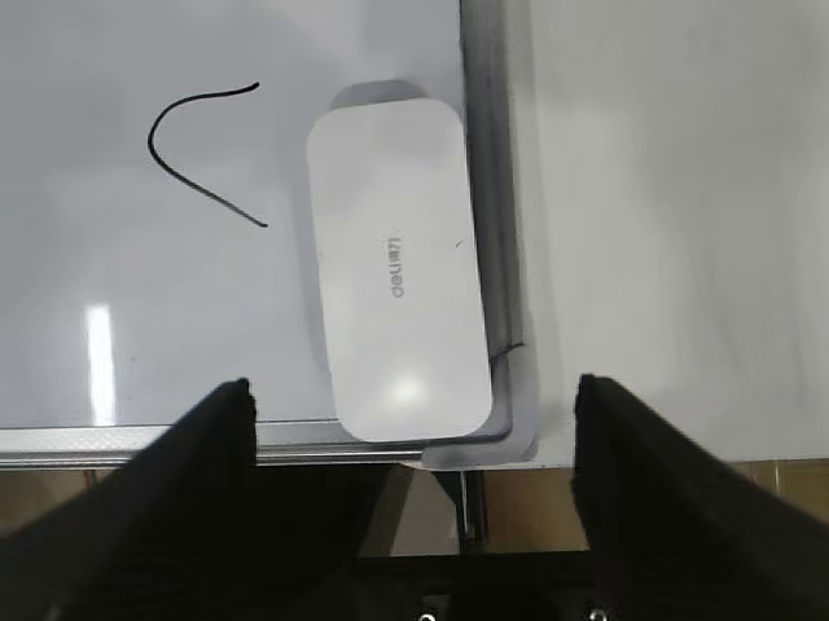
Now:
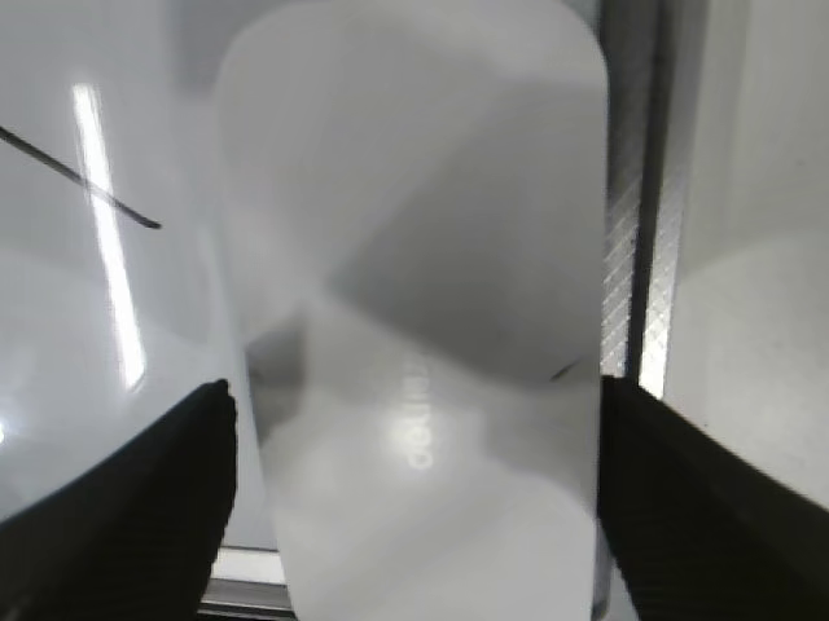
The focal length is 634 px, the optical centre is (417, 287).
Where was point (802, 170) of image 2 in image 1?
[567, 179]
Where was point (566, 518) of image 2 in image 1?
[468, 320]
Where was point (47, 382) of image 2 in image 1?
[193, 321]
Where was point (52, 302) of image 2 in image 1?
[204, 273]
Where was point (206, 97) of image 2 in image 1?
[294, 163]
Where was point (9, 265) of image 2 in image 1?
[183, 254]
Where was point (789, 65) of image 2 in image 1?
[552, 134]
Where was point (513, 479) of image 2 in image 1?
[441, 300]
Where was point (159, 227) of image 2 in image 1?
[267, 226]
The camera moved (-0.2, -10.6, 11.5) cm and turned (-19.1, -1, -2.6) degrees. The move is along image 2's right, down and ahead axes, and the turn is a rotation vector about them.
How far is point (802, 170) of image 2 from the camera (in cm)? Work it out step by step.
Same point in image 1: (567, 179)
Lens distortion: small
Without the rotation = (567, 179) rotated by (19.1, 1, 2.6) degrees = (609, -54)
Disparity in y = -54 − 170 = -224 px
Pixels from centre = -54 − 287 = -341 px
Depth = (focal length × move down − pixels from centre × move ahead) / disparity = (634 × (-10.6) − (-341) × 11.5) / (-224) = (-6720.4 − (-3921.5)) / (-224) = -2798.9 / (-224) = 12.5 cm
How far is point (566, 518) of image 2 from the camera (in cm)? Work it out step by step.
Same point in image 1: (468, 320)
Lens distortion: small
Without the rotation = (468, 320) rotated by (19.1, 1, 2.6) degrees = (485, 106)
Disparity in y = 106 − 518 = -412 px
Pixels from centre = 106 − 287 = -181 px
Depth = (focal length × move down − pixels from centre × move ahead) / disparity = (634 × (-10.6) − (-181) × 11.5) / (-412) = (-6720.4 − (-2081.5)) / (-412) = -4638.9 / (-412) = 11.3 cm
